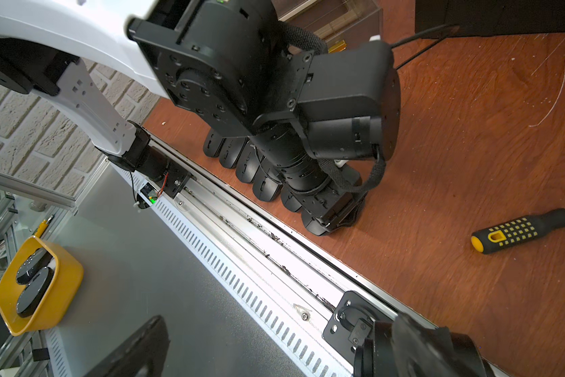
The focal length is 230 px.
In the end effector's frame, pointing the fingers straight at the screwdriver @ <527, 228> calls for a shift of 26.4 cm to the right and 4.9 cm down.
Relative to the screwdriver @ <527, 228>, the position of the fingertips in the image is lower.
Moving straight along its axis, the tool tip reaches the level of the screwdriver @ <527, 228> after 14.7 cm.
